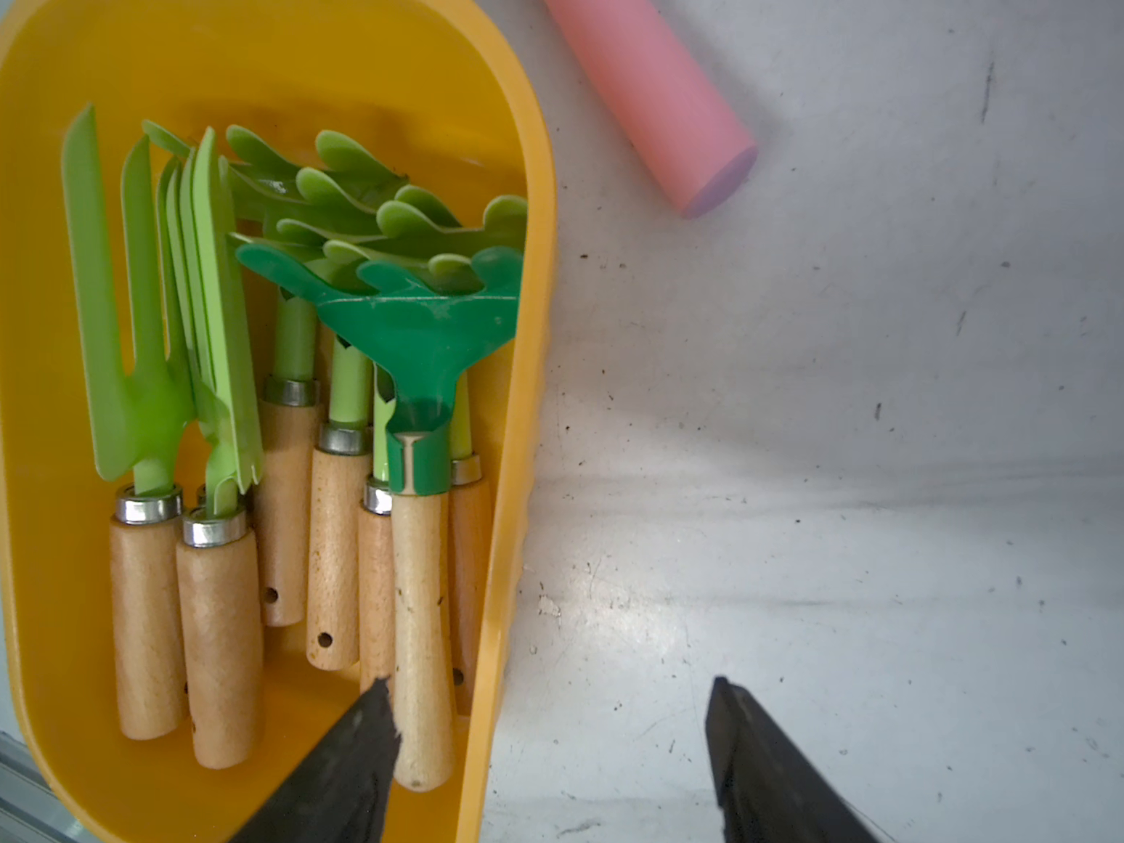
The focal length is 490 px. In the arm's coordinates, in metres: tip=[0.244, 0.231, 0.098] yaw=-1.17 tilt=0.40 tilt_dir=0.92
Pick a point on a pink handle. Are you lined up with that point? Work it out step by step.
Pink handle: at (692, 140)
Going straight down, the gripper lands at: (608, 556)
Gap right in the image ≈ 0.023 m
Gap up in the image ≈ 0.121 m
Image right, in the arm's axes = (cos(yaw), sin(yaw)) = (cos(-1.17), sin(-1.17)) = (0.390, -0.921)
Image up, in the arm's axes = (-sin(yaw), cos(yaw)) = (0.921, 0.390)
Move = gap right * image right + gap up * image up = 0.023 * (0.390, -0.921) + 0.121 * (0.921, 0.390) = (0.120, 0.026) m
New position = tip + move = (0.244, 0.231) + (0.120, 0.026) = (0.364, 0.257) m
Distance to move = sqrt(0.120^2 + 0.026^2) = 0.123 m
Lined up (within 0.02 m)? 0.123 >= 0.02, so no
